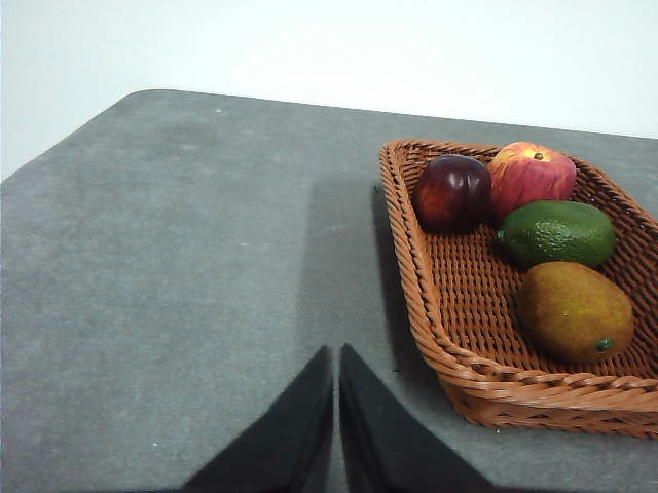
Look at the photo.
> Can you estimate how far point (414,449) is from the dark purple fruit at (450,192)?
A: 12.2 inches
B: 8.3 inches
A
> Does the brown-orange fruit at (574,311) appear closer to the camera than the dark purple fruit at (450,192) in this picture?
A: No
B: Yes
B
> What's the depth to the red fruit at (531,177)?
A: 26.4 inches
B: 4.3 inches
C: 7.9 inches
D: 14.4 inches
D
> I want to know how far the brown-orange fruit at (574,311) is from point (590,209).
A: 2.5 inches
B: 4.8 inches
B
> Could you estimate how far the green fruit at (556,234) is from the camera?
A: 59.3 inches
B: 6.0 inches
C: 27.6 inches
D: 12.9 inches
D
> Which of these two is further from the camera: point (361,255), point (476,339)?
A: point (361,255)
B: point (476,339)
A
